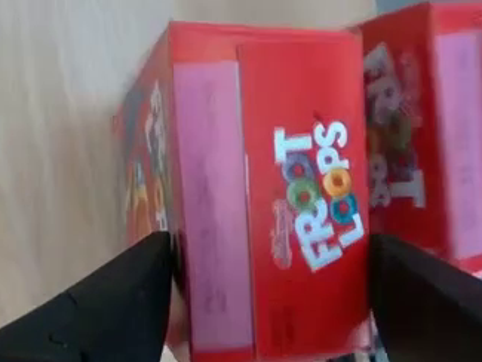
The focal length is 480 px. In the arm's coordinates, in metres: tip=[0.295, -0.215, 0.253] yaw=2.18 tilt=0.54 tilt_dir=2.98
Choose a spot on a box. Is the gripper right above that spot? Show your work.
Box: at (242, 119)
Spot straight below the gripper: (272, 253)
Error right in the image ≈ -0.013 m
Error up in the image ≈ 0.029 m
Image right, in the arm's axes = (cos(yaw), sin(yaw)) = (cos(2.18), sin(2.18)) = (-0.572, 0.820)
Image up, in the arm's axes = (-sin(yaw), cos(yaw)) = (-0.820, -0.572)
Move = error right × image right + error up × image up = -0.013 × (-0.572, 0.820) + 0.029 × (-0.820, -0.572) = (-0.016, -0.027) m
Goal = tip + move = (0.295, -0.215) + (-0.016, -0.027) = (0.279, -0.242) m
Distance to move = √((-0.016)² + (-0.027)²) = 0.031 m
Lined up (within 0.02 m)? 0.031 ≥ 0.02, so no
